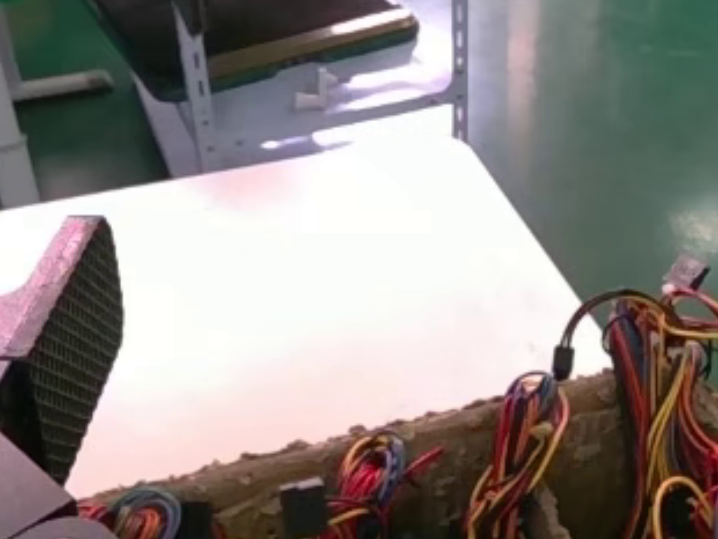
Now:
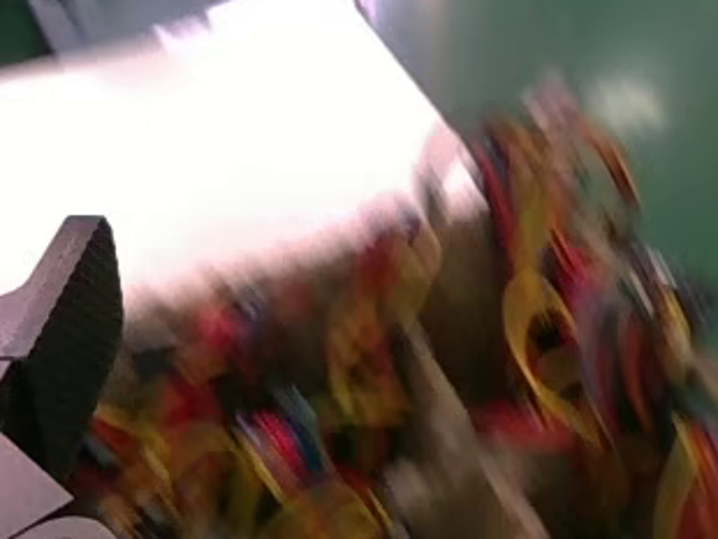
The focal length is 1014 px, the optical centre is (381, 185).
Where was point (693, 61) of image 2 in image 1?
out of view
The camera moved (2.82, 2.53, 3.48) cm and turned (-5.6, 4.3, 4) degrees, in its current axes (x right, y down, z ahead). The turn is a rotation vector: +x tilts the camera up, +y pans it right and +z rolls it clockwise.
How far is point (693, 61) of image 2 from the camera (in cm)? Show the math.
In image 1: out of view, so can't triangulate
Depth by eye ~ 224.1 cm
